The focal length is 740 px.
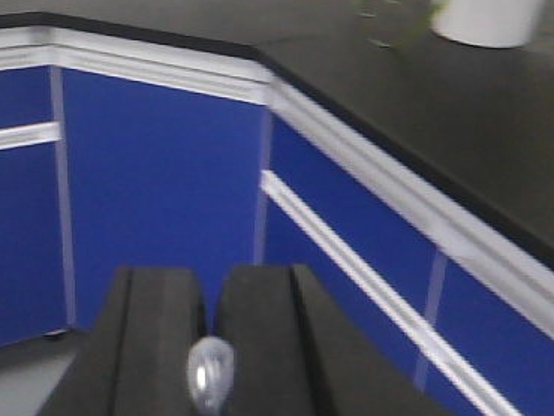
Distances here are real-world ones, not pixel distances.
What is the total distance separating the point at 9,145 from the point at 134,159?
216 millimetres

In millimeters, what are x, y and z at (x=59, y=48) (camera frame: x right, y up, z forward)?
(-357, 261, 1174)

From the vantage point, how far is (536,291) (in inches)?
28.37

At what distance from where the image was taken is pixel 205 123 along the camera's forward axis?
115.0cm

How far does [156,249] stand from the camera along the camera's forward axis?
1306 mm

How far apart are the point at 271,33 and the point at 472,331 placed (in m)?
0.522

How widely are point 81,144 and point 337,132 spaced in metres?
0.518

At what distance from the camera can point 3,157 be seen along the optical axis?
123.3 centimetres

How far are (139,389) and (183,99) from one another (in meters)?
1.081

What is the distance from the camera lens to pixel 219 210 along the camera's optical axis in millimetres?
1221

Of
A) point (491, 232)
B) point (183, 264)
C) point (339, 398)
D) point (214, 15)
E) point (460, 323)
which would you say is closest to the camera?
point (339, 398)

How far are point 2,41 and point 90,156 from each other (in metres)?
0.247

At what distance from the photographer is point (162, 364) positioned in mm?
92

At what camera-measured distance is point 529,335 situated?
29.47 inches

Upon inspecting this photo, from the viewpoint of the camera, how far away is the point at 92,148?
4.108 feet

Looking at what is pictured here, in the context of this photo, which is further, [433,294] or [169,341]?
[433,294]

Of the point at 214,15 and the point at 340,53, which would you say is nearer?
the point at 340,53

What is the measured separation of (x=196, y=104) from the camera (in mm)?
1139

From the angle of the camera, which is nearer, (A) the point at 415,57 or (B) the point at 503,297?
(B) the point at 503,297

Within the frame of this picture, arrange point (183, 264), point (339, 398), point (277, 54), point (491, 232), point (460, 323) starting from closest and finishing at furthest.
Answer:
1. point (339, 398)
2. point (491, 232)
3. point (460, 323)
4. point (277, 54)
5. point (183, 264)

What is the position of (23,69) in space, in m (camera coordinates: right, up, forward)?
(-0.418, 0.227, 1.177)

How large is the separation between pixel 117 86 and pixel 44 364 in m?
0.624

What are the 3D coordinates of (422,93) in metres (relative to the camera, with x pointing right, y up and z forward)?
(0.183, 0.144, 0.940)
